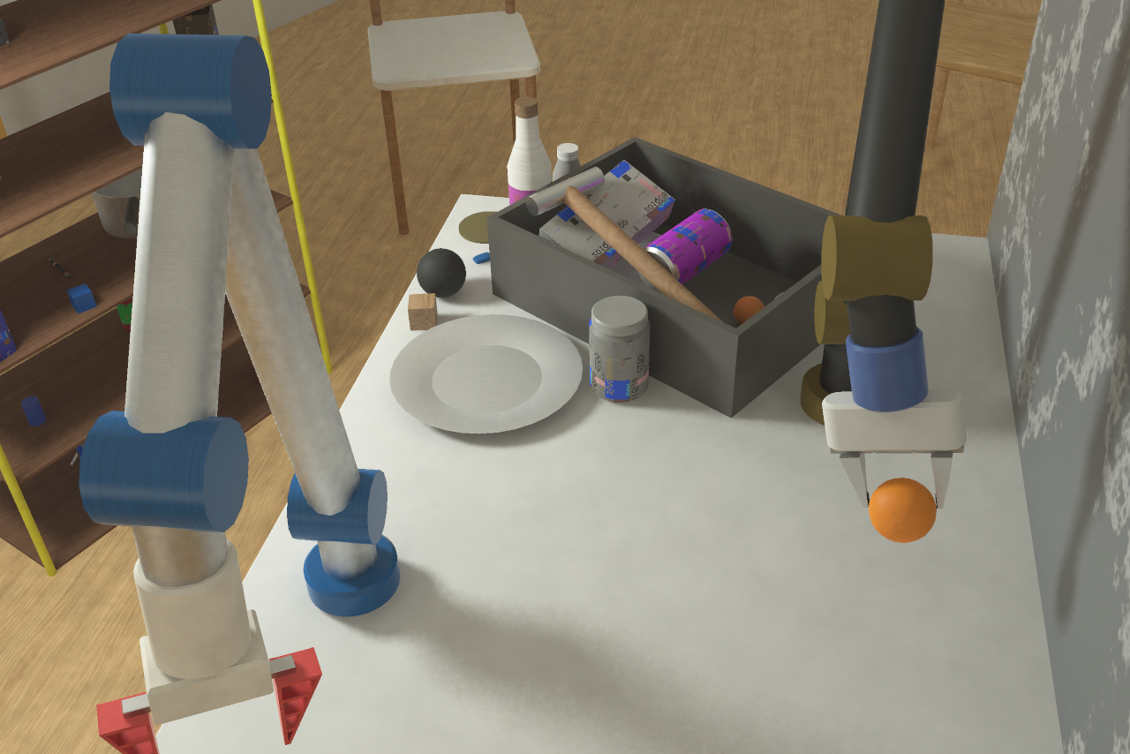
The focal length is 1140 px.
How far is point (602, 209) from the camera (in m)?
1.505
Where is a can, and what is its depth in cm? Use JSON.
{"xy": [690, 245], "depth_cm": 143.1}
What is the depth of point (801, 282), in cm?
135.4
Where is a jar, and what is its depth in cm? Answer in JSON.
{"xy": [619, 349], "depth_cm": 131.8}
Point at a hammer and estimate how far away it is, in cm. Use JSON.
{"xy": [611, 232], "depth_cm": 143.2}
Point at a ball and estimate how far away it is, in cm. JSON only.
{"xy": [747, 308], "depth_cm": 145.9}
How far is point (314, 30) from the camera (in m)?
4.436
